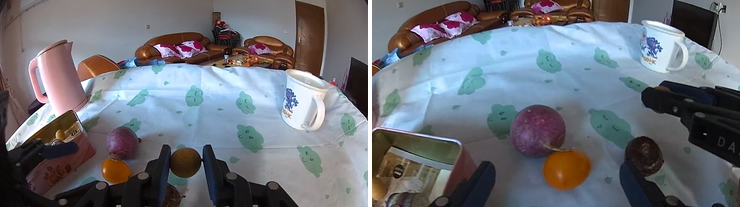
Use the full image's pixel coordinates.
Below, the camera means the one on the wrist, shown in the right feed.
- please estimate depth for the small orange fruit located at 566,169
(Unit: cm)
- Somewhere near 14.0 cm.
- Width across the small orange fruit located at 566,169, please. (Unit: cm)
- My estimate is 4.0 cm.
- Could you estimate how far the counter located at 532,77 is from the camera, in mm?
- 306 mm.
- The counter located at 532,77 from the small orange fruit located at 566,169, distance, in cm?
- Roughly 20.3 cm in a straight line.
